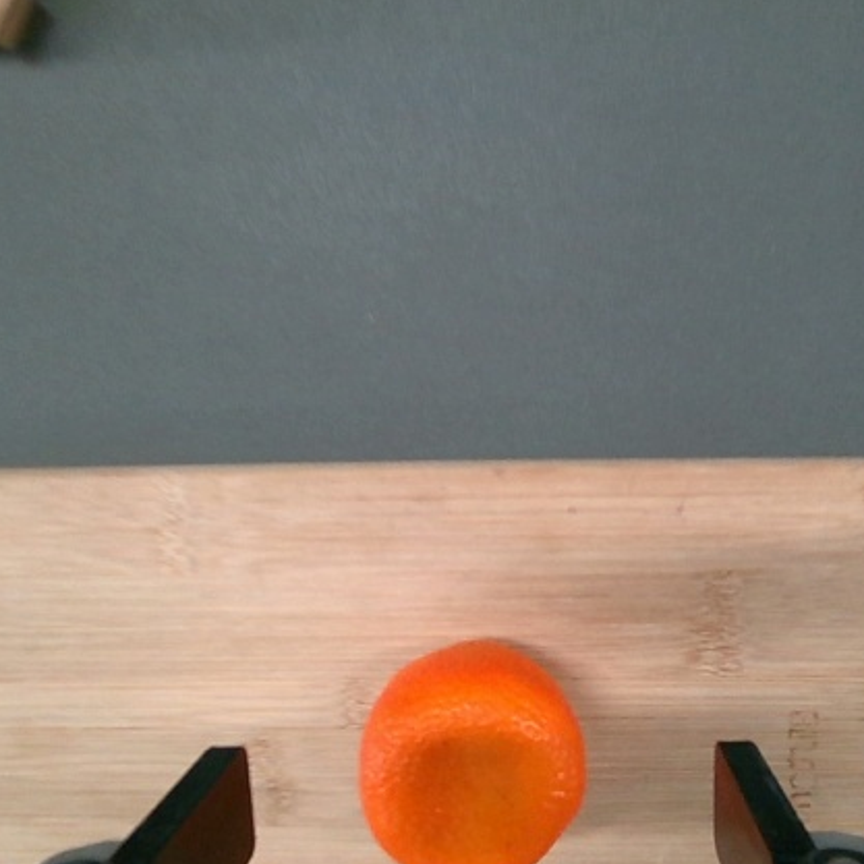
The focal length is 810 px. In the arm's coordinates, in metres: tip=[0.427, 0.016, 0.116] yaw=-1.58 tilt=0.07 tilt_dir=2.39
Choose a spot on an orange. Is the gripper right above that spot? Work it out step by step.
Orange: at (473, 749)
Spot straight below the gripper: (513, 667)
Offset right in the picture ≈ -0.011 m
Offset up in the picture ≈ -0.019 m
Picture right, in the arm's axes = (cos(yaw), sin(yaw)) = (cos(-1.58), sin(-1.58)) = (-0.009, -1.000)
Picture up, in the arm's axes = (-sin(yaw), cos(yaw)) = (1.000, -0.009)
Move = offset right × picture right + offset up × picture up = -0.011 × (-0.009, -1.000) + (-0.019) × (1.000, -0.009) = (-0.019, 0.011) m
Target = tip + move = (0.427, 0.016) + (-0.019, 0.011) = (0.408, 0.027) m
Length of the move = √((-0.019)² + 0.011²) = 0.022 m
Lined up (within 0.02 m)? 0.022 ≥ 0.02, so no
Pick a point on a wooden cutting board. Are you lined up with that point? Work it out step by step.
Wooden cutting board: at (131, 618)
Spot straight below the gripper: (513, 667)
Offset right in the picture ≈ -0.136 m
Offset up in the picture ≈ 0.006 m
Picture right, in the arm's axes = (cos(yaw), sin(yaw)) = (cos(-1.58), sin(-1.58)) = (-0.009, -1.000)
Picture up, in the arm's axes = (-sin(yaw), cos(yaw)) = (1.000, -0.009)
Move = offset right × picture right + offset up × picture up = -0.136 × (-0.009, -1.000) + 0.006 × (1.000, -0.009) = (0.007, 0.136) m
Target = tip + move = (0.427, 0.016) + (0.007, 0.136) = (0.434, 0.152) m
Length of the move = √(0.007² + 0.136²) = 0.136 m
Lined up (within 0.02 m)? 0.136 ≥ 0.02, so no
